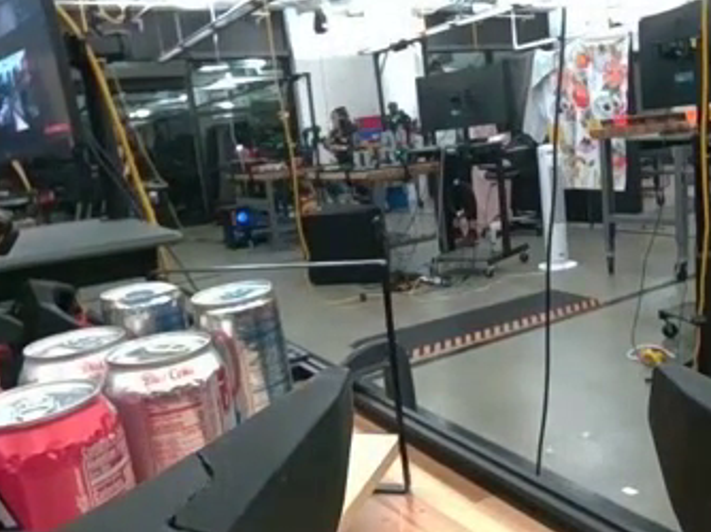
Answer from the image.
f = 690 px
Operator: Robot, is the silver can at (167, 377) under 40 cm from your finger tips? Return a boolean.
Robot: True
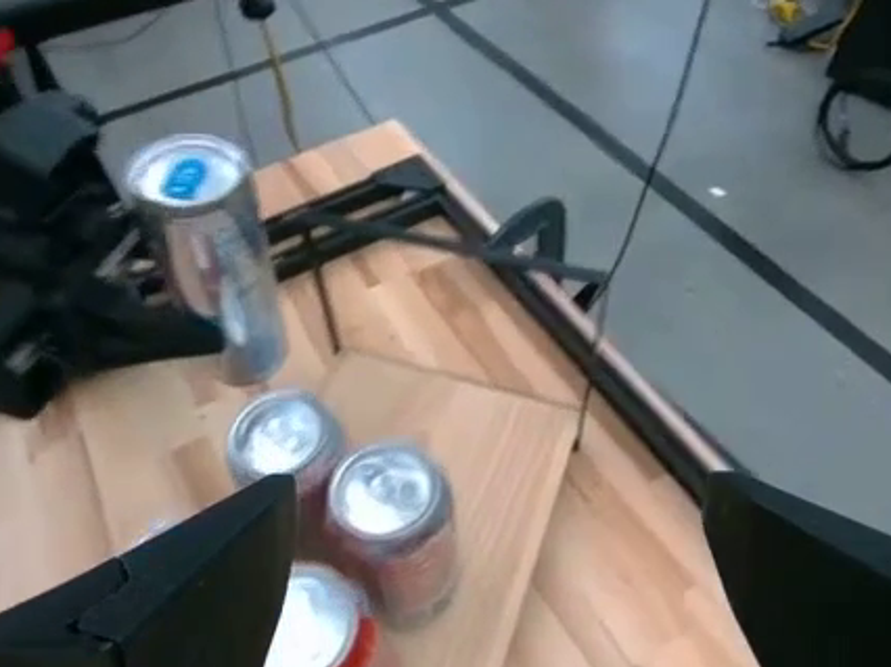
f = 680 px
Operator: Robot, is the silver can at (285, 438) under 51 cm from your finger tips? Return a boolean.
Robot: True
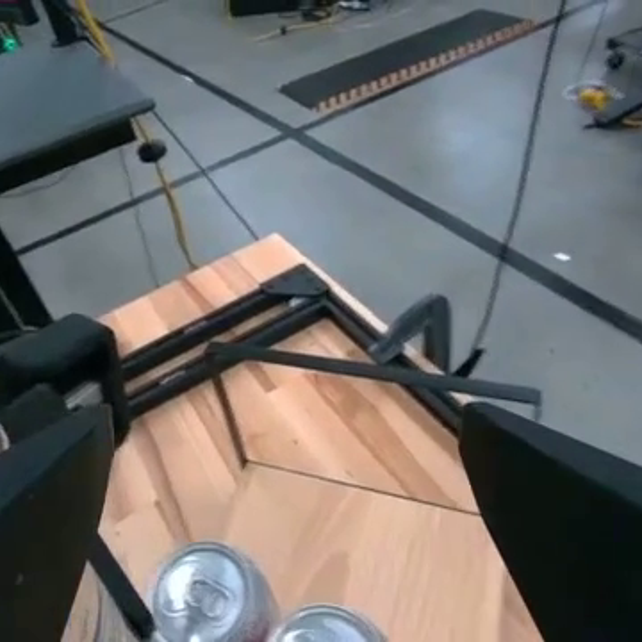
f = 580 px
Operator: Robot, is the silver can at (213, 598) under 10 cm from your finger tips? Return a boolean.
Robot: False
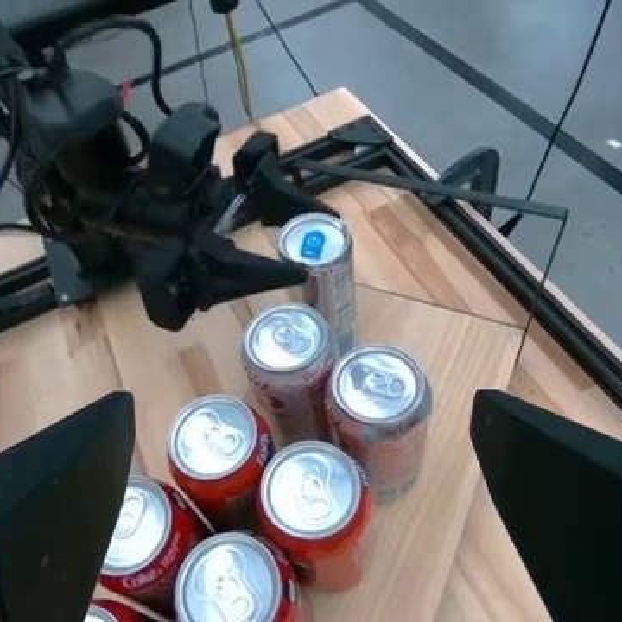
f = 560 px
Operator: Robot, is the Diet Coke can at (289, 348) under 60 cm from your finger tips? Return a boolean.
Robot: True
